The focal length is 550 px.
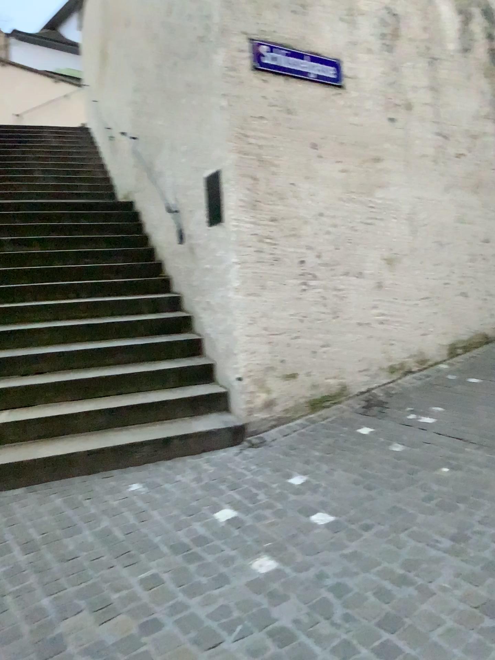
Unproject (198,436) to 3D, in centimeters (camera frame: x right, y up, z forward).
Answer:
(-33, -77, 374)

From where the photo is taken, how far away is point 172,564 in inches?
93.4

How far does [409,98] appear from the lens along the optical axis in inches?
190

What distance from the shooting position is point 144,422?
3.79 metres

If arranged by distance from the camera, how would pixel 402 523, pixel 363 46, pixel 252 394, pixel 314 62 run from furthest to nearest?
pixel 363 46 > pixel 314 62 > pixel 252 394 > pixel 402 523

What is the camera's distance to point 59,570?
2.37m

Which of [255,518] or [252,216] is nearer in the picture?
[255,518]

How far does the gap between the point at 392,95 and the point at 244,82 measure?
1.54 meters

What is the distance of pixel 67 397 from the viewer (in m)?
3.90

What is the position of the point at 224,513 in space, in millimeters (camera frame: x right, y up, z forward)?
(-114, -978, 2805)

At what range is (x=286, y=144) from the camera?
4.03m

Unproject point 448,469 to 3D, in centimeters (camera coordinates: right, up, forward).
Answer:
(115, -83, 310)

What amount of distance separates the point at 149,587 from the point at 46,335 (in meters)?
2.88

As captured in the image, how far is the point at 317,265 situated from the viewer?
13.8 feet

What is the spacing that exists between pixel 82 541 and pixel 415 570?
4.96 ft

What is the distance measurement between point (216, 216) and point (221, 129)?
25.1 inches

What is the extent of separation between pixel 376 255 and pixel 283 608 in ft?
10.4

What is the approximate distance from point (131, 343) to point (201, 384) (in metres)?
0.76

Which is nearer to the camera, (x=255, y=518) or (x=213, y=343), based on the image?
(x=255, y=518)

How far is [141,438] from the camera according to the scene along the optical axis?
3590 mm

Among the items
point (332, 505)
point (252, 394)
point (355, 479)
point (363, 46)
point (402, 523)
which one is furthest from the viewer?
point (363, 46)

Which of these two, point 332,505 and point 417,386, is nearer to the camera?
point 332,505

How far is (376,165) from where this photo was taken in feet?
15.1
